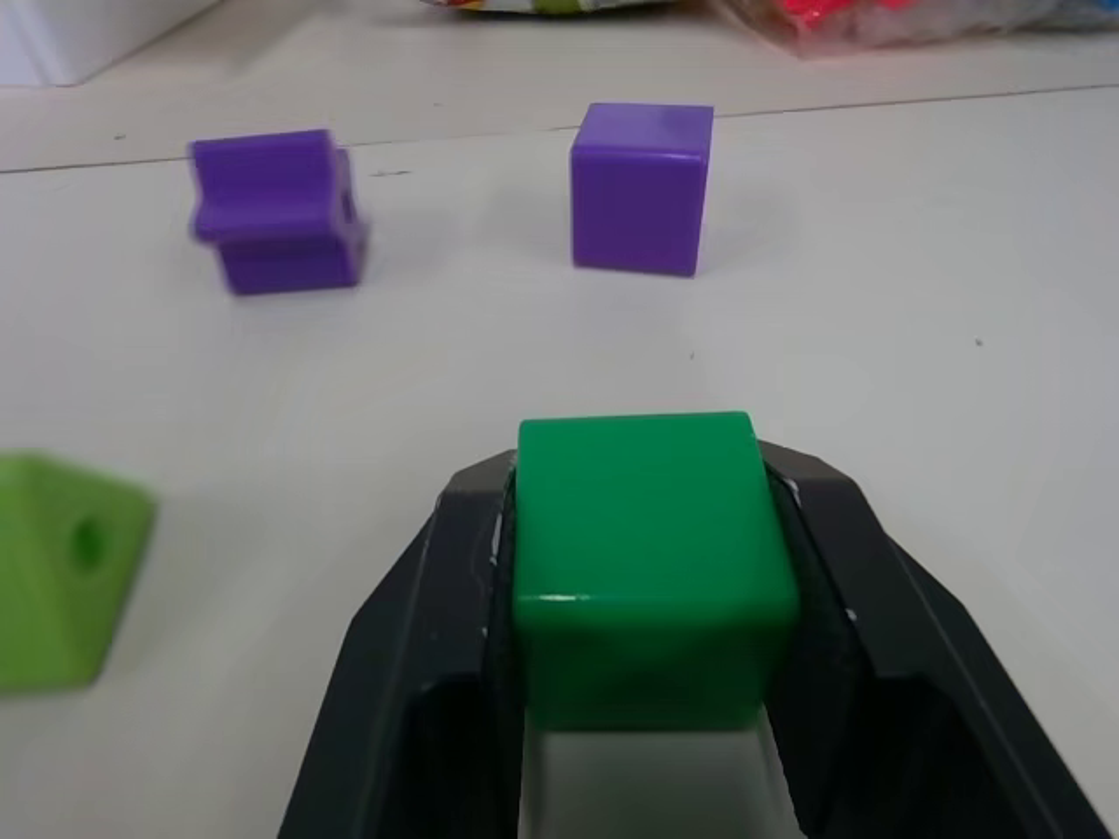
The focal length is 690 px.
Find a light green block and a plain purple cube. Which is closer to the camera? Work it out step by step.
Light green block: pixel (76, 525), depth ≈ 9.3 cm
Plain purple cube: pixel (639, 156), depth ≈ 14.8 cm
Depths: 9.3 < 14.8
Closer to the camera: light green block
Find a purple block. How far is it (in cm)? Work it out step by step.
Position in the image: (277, 214)
Edge pixels: (272, 136), (285, 291)
Span in the image = √((285 - 272)² + (291 - 136)²) = 156 px
Actual span ≈ 3.5 cm
Distance = focal length × actual span / span in the image = 690 × 3.5 / 156 = 15.5 cm
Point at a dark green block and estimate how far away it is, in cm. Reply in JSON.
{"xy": [654, 589], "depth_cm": 6.8}
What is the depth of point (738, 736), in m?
0.084
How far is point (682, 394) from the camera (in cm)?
13.8
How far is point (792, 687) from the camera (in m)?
0.069
